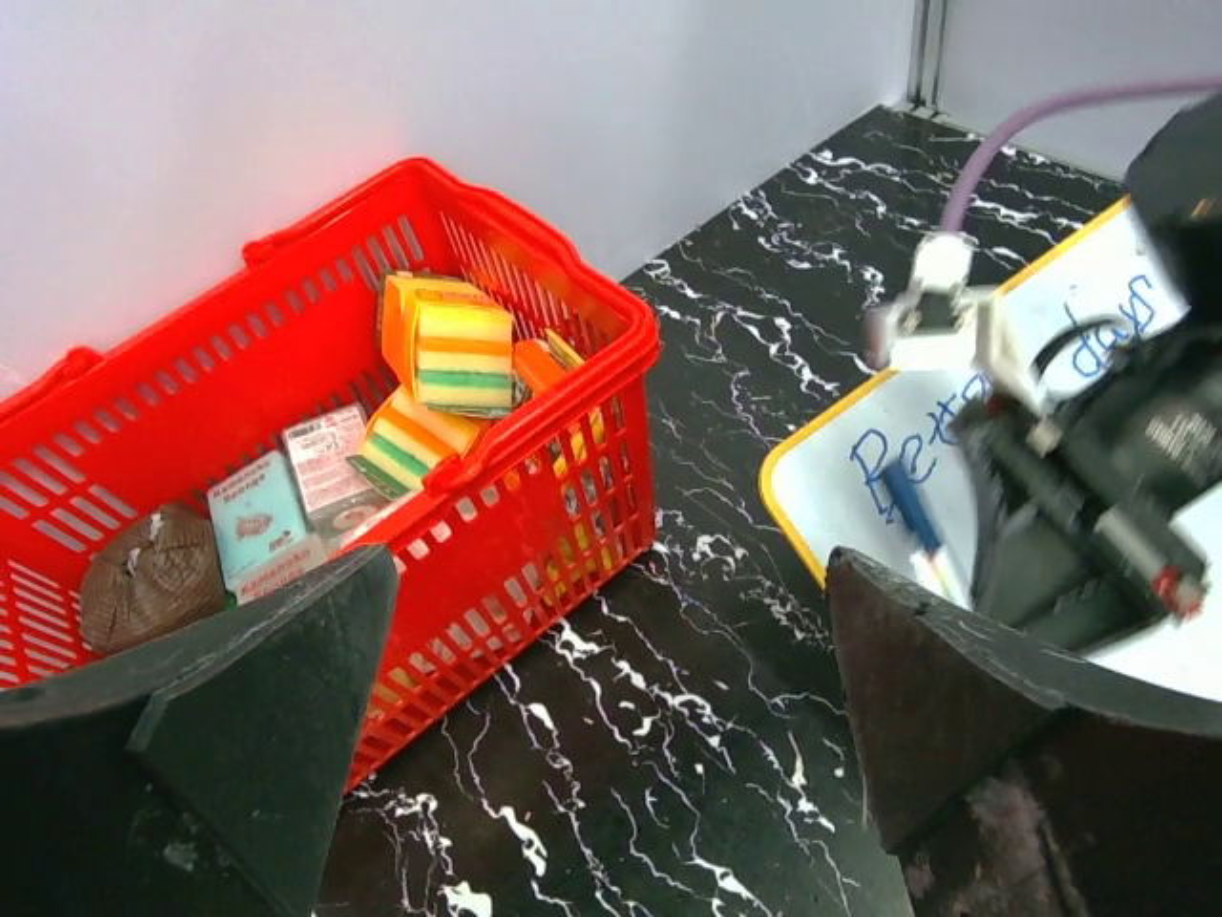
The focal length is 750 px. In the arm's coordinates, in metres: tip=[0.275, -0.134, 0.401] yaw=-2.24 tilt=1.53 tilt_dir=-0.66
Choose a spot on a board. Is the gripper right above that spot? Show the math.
Board: pixel (825, 495)
Spot straight below the gripper: (754, 888)
Error right in the picture ≈ 0.069 m
Error up in the picture ≈ 0.167 m
Picture right, in the arm's axes = (cos(yaw), sin(yaw)) = (cos(-2.24), sin(-2.24)) = (-0.620, -0.784)
Picture up, in the arm's axes = (-sin(yaw), cos(yaw)) = (0.784, -0.620)
Move = error right × picture right + error up × picture up = 0.069 × (-0.620, -0.784) + 0.167 × (0.784, -0.620) = (0.088, -0.158) m
New position = tip + move = (0.275, -0.134) + (0.088, -0.158) = (0.363, -0.292) m
Length of the move = √(0.088² + (-0.158)²) = 0.181 m
Lined up (within 0.02 m)? 0.181 ≥ 0.02, so no
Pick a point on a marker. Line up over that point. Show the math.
Marker: pixel (930, 562)
Spot straight below the gripper: (754, 888)
Error right in the picture ≈ 0.122 m
Error up in the picture ≈ 0.137 m
Picture right, in the arm's axes = (cos(yaw), sin(yaw)) = (cos(-2.24), sin(-2.24)) = (-0.620, -0.784)
Picture up, in the arm's axes = (-sin(yaw), cos(yaw)) = (0.784, -0.620)
Move = error right × picture right + error up × picture up = 0.122 × (-0.620, -0.784) + 0.137 × (0.784, -0.620) = (0.032, -0.181) m
New position = tip + move = (0.275, -0.134) + (0.032, -0.181) = (0.307, -0.315) m
Length of the move = √(0.032² + (-0.181)²) = 0.184 m
Lined up to begin with (within 0.02 m)? 0.184 ≥ 0.02, so no
